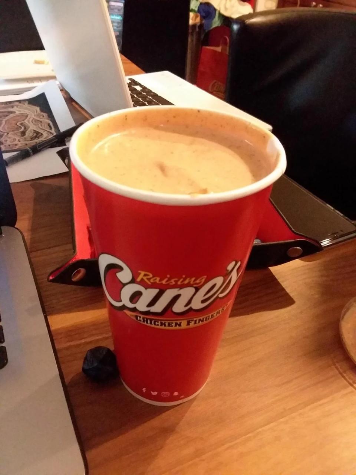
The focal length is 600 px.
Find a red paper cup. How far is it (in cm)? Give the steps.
Pixel: (170, 260)
Edges: (162, 405), (179, 108)
Span in pixels = √((179 − 162)² + (405 − 108)²) = 297 px
Physical span ≈ 17.0 cm
Depth = focal length × physical span ÷ span in pixels = 600 × 17.0 ÷ 297 = 34.3 cm
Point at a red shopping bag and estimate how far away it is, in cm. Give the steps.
Pixel: (213, 69)
Edges: (210, 93), (224, 36)
Span in pixels = √((224 − 210)² + (93 − 36)²) = 59 px
Physical span ≈ 15.4 cm
Depth = focal length × physical span ÷ span in pixels = 600 × 15.4 ÷ 59 = 156.6 cm
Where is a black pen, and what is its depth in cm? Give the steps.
Pixel: (40, 146)
Edges: (5, 163), (81, 124)
Span in pixels = √((81 − 5)² + (163 − 124)²) = 85 px
Physical span ≈ 9.0 cm
Depth = focal length × physical span ÷ span in pixels = 600 × 9.0 ÷ 85 = 63.5 cm
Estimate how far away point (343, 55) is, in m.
0.766
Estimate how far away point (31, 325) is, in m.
0.425
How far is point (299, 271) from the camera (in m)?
0.493
